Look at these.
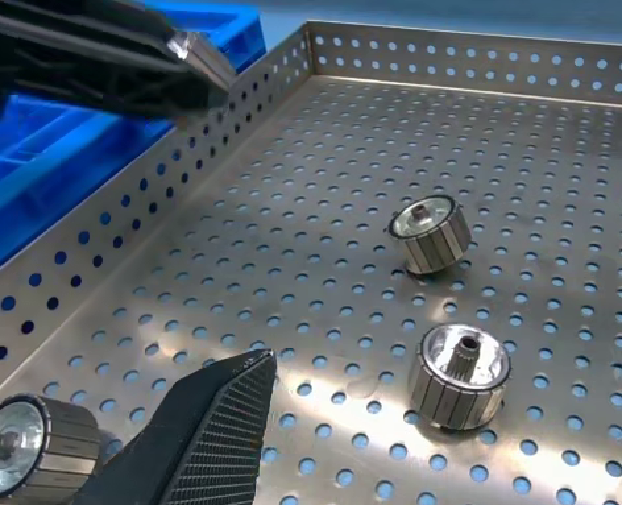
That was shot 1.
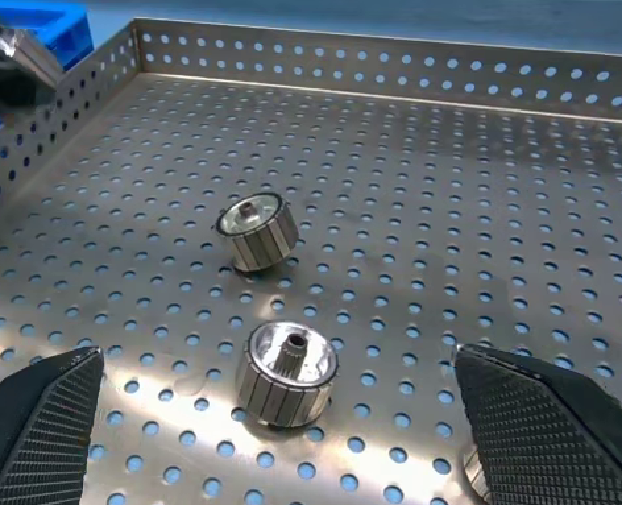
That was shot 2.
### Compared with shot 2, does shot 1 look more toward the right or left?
left

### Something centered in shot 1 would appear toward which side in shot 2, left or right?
left

